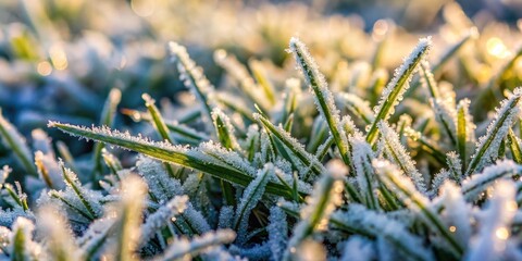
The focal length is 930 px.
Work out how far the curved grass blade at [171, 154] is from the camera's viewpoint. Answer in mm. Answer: 253 millimeters
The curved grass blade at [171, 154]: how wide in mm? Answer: 4 millimeters
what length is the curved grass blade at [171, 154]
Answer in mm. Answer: 68 millimeters
